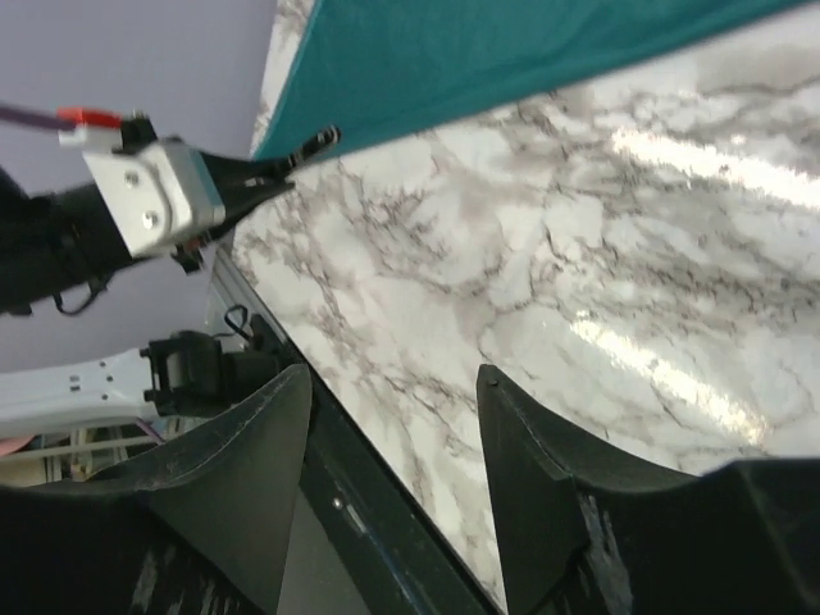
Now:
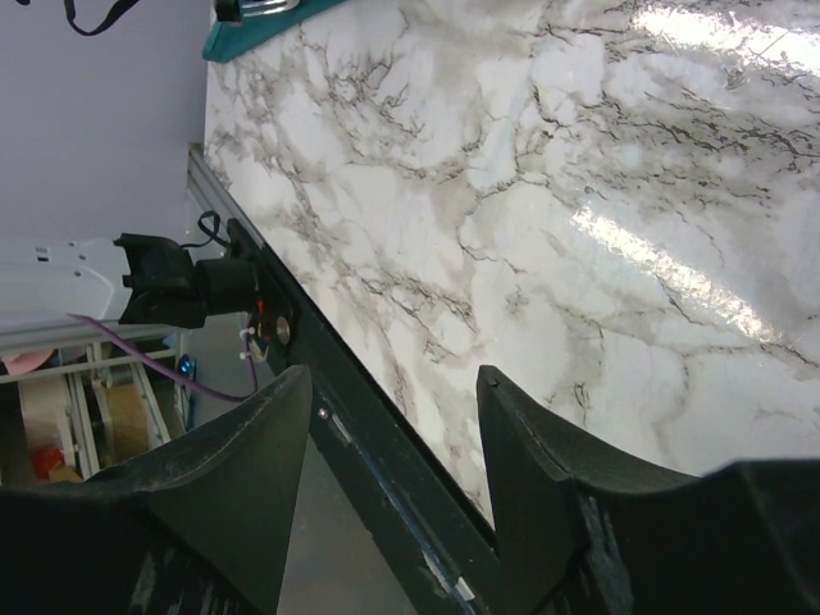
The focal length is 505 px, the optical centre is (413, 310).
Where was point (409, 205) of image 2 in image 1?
[434, 315]
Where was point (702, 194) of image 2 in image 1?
[685, 324]
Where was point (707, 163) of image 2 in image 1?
[687, 301]
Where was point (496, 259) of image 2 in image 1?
[513, 366]
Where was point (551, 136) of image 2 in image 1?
[561, 269]
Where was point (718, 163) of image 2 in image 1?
[695, 301]
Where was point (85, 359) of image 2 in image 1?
[67, 442]
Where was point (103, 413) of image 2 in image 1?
hidden
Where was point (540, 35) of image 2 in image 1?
[551, 191]
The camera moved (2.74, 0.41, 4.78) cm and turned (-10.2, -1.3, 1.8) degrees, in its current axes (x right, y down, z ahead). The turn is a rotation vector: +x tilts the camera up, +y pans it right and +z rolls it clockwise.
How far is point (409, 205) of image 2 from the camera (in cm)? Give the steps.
In image 1: (434, 315)
Lens distortion: small
With the camera's turn undone = (434, 315) rotated by (10.2, 1.3, -1.8) degrees = (445, 223)
Parallax in x = 445 - 409 = 36 px
Pixels from centre = 445 - 413 = 32 px
Depth = (focal length * move right - pixels from centre * move ahead) / parallax = (505 * 2.74 - 32 * 4.78) / 36 = (1383.7 - 152.96) / 36 = 1230.74 / 36 = 34.2 cm
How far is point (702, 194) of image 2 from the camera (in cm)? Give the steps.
In image 1: (685, 324)
Lens distortion: small
With the camera's turn undone = (685, 324) rotated by (10.2, 1.3, -1.8) degrees = (702, 224)
Parallax in y = 224 - 194 = 30 px
Pixels from centre = 224 - 310 = -86 px
Depth = (focal length * move down - pixels from centre * move ahead) / parallax = (505 * 0.41 - (-86) * 4.78) / 30 = (207.05 - (-411.08)) / 30 = 618.13 / 30 = 20.6 cm
